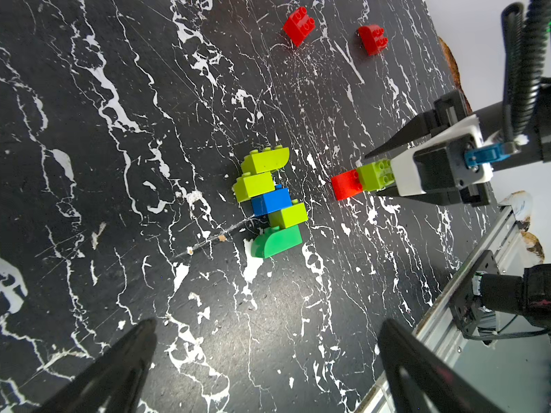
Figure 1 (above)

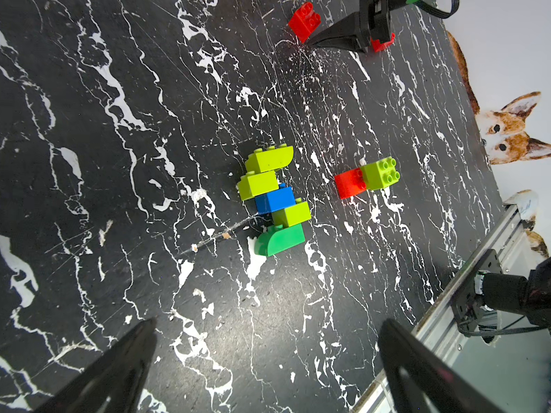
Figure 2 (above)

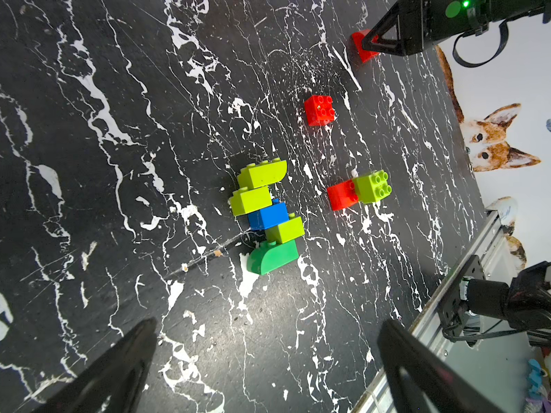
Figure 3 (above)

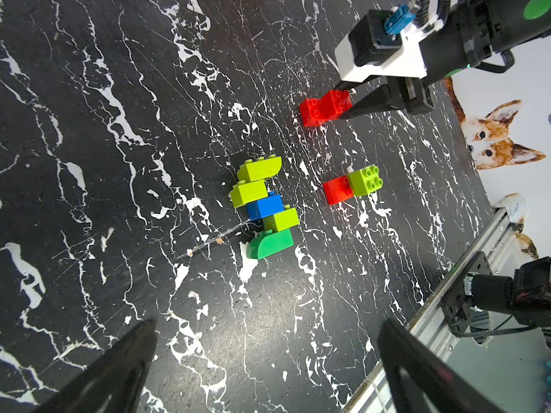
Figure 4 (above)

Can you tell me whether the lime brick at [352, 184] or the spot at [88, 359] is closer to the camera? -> the spot at [88, 359]
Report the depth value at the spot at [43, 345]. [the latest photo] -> 17.6cm
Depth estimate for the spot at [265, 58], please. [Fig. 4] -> 31.9cm
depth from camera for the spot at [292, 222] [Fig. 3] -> 23.8cm
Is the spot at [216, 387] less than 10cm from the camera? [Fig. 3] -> no
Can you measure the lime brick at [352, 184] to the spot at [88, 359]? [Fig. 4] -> 32.5cm
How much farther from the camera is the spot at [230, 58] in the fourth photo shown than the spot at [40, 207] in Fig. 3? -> 12.7cm
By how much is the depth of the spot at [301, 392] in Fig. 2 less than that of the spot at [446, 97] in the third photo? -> 28.7cm
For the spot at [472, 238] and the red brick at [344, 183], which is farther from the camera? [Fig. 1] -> the spot at [472, 238]
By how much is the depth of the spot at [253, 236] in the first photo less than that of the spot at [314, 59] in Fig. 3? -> 7.8cm
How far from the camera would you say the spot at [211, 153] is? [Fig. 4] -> 26.2cm
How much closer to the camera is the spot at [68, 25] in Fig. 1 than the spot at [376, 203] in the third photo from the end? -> 16.3cm
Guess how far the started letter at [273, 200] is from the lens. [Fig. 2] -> 23.2cm
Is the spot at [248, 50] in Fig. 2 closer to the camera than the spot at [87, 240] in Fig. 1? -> no
